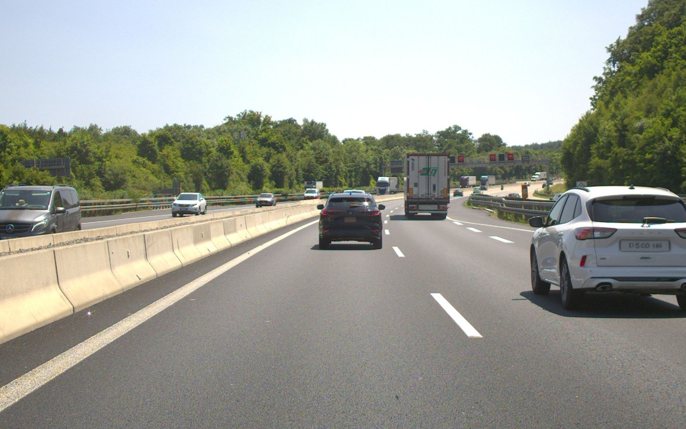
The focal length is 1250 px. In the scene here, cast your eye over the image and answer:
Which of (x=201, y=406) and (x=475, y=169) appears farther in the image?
(x=475, y=169)

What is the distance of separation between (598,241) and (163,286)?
26.6ft

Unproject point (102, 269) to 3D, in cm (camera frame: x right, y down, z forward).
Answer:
(-344, 78, 1792)

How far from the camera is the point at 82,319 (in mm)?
14975

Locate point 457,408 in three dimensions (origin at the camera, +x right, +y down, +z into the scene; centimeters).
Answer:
(82, 139, 902)

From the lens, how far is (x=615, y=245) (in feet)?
48.7

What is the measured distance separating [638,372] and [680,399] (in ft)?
4.75

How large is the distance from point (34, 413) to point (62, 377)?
168 cm

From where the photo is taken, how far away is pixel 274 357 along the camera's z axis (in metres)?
11.5

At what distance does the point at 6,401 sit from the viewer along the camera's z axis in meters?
9.16

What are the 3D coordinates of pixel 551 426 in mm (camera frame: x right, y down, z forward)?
(1395, 1405, 8372)

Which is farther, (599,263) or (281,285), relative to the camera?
(281,285)

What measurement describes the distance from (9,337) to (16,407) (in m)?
3.64

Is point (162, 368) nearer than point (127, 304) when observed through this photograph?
Yes

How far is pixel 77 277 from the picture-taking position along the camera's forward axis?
644 inches

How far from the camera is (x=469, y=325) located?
48.2 feet

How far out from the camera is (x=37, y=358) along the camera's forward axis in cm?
1160

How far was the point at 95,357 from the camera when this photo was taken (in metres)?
11.6

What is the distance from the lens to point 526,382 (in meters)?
10.2

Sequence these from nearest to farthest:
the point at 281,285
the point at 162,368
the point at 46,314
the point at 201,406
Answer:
the point at 201,406
the point at 162,368
the point at 46,314
the point at 281,285

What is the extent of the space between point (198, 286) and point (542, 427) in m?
12.8

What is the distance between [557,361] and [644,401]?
2283mm

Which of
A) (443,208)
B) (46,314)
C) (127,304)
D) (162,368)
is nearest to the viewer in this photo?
(162,368)
